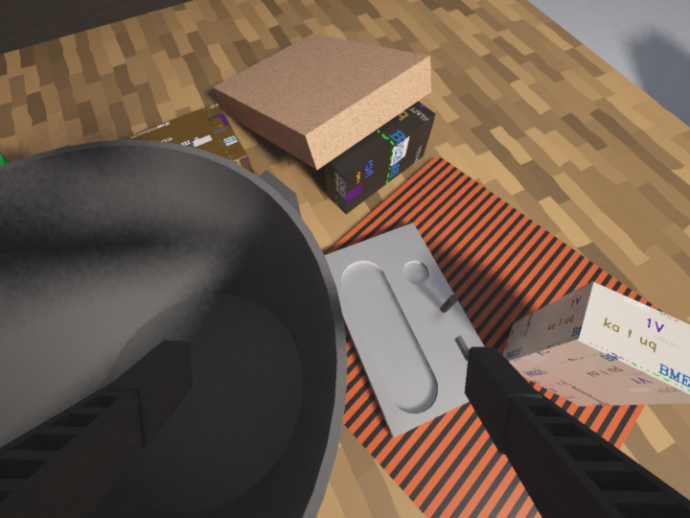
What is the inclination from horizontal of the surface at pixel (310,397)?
64°

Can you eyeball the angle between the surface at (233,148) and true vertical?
90°

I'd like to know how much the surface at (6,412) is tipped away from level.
76°

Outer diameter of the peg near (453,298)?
0.7 cm

